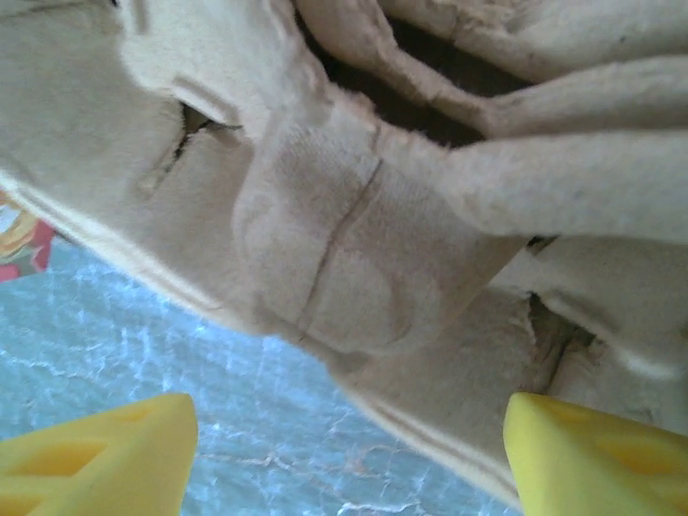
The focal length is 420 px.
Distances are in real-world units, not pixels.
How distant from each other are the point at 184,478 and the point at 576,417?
81 millimetres

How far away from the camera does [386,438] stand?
20.3 centimetres

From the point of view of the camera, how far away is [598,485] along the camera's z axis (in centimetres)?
6.0

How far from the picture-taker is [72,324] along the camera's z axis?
23.1cm

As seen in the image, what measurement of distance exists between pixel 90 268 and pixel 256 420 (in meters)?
0.117

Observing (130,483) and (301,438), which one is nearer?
(130,483)

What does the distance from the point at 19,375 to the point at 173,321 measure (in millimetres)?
126

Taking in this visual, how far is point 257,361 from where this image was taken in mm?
208

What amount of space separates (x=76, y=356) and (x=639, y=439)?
26.5cm

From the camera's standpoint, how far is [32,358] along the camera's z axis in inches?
9.73

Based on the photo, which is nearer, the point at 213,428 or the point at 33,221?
the point at 33,221

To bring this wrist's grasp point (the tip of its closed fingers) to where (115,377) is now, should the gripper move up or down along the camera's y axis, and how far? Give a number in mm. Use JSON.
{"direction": "down", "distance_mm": 34}

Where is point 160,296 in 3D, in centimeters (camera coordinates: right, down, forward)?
(-9.4, 2.1, 21.0)

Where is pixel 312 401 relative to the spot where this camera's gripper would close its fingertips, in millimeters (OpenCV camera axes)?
(-18, 37, 114)

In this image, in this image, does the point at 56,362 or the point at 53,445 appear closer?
the point at 53,445

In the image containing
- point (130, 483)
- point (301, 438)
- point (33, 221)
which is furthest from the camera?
point (301, 438)

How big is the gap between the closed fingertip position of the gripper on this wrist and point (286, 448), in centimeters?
14.7

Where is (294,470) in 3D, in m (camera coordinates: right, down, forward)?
(-0.029, 0.115, 0.223)

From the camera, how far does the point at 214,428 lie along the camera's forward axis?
0.228 m

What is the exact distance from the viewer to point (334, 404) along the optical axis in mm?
204

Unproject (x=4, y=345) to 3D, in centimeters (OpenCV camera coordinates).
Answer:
(-20.6, 5.5, 25.0)

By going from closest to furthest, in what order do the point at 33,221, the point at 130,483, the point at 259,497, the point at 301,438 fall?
the point at 130,483 < the point at 33,221 < the point at 301,438 < the point at 259,497

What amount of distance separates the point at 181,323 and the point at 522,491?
175 mm

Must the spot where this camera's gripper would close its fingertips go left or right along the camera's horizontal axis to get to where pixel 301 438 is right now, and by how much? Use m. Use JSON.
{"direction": "left", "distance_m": 0.025}

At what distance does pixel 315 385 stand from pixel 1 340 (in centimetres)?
19.7

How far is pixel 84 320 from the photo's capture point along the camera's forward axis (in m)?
0.228

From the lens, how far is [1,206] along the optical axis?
0.163m
